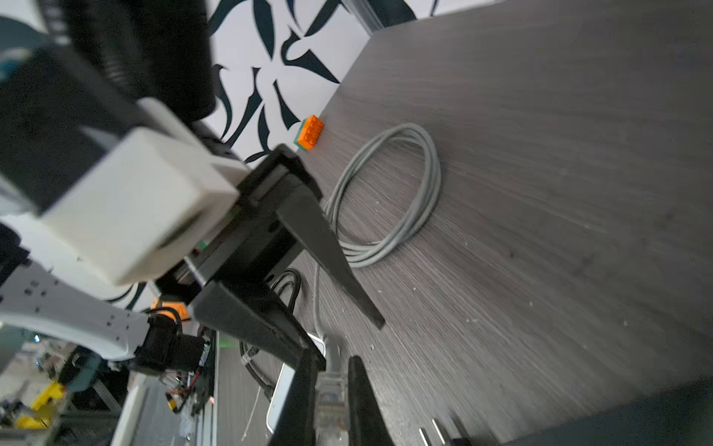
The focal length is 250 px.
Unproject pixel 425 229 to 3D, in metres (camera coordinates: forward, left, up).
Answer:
(0.269, -0.090, -0.004)

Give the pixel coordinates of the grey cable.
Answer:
(389, 185)

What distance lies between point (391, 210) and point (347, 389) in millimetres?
257

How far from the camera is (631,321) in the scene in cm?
14.3

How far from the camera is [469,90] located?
0.307 m

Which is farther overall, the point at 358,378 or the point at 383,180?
the point at 383,180

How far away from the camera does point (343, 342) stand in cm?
28.6

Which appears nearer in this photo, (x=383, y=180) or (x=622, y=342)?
(x=622, y=342)

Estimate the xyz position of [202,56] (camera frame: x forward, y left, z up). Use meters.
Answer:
(0.134, 0.074, 0.085)

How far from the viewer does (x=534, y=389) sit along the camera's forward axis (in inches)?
6.27

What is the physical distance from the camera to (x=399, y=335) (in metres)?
0.241

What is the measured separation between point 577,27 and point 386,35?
1.322ft

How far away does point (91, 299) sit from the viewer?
36.3 centimetres

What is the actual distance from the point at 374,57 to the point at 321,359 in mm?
605

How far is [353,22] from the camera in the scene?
640mm

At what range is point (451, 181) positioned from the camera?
0.885ft

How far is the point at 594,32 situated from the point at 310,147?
0.474m

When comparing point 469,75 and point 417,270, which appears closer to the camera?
point 417,270
